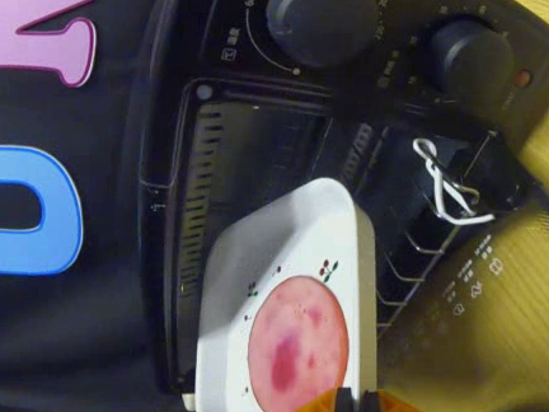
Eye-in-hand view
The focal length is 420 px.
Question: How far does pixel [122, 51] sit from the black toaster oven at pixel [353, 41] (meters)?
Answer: 0.550 meters

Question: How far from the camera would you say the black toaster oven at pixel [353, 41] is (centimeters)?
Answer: 12.9 centimeters

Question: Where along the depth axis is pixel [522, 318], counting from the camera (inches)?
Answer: 7.4 inches

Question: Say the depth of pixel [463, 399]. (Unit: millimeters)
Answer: 220 millimeters

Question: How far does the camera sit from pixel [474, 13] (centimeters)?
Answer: 13.3 centimeters

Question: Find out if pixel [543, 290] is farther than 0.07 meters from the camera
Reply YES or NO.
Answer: YES

